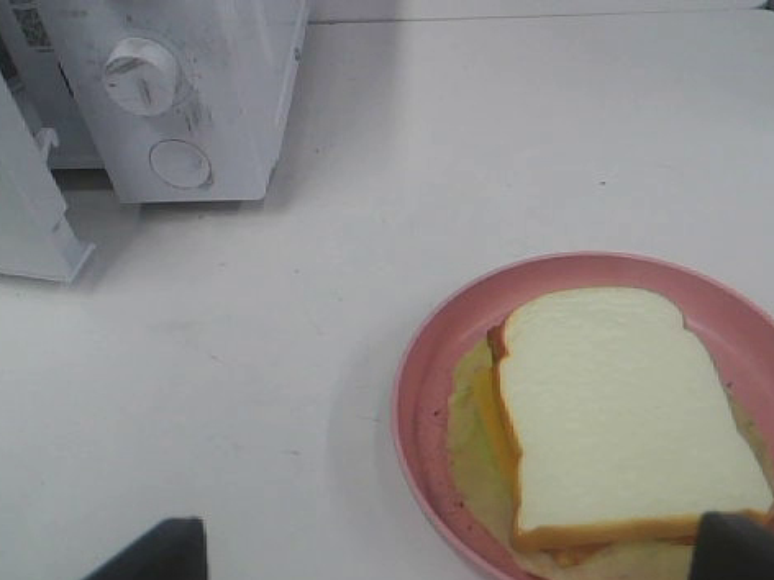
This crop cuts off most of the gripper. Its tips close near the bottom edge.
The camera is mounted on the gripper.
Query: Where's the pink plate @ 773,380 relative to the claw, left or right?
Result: Right.
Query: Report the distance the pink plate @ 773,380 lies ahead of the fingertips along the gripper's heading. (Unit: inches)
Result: 11.2 in.
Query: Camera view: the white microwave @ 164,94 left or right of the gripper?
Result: Left.
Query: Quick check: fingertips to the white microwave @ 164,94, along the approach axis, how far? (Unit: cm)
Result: 36.5 cm.
